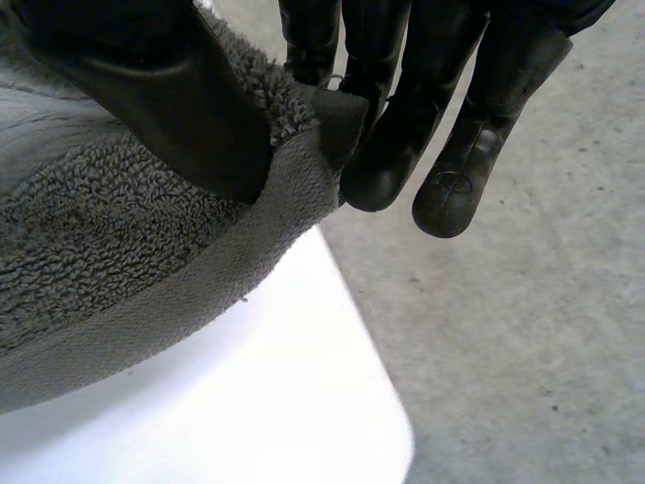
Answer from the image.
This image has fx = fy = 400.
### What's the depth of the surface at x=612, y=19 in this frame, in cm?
~44.9 cm

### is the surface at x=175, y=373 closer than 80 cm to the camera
yes

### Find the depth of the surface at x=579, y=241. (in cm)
~49.9 cm

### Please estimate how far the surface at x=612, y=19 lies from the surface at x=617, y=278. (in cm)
~30.4 cm

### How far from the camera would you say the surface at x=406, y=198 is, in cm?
~58.6 cm

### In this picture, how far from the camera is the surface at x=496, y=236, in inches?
~21.3 in

